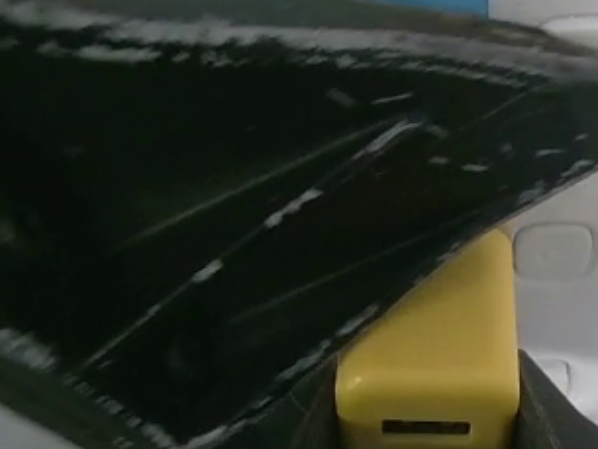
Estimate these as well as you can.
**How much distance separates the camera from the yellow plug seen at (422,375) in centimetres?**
~10.9 cm.

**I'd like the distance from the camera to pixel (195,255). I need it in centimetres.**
~8.9 cm.

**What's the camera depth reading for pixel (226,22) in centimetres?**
~7.6 cm.

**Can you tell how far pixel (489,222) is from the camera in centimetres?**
~9.9 cm.

